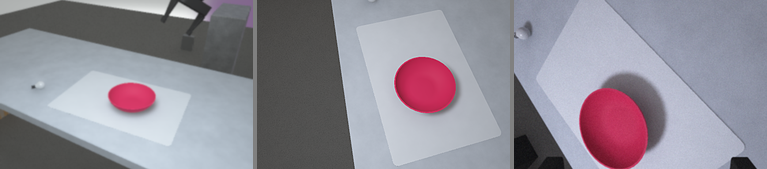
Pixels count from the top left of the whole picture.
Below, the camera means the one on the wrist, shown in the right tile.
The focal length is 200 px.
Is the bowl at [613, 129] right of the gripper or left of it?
left
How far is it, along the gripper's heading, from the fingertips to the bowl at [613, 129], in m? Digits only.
0.242
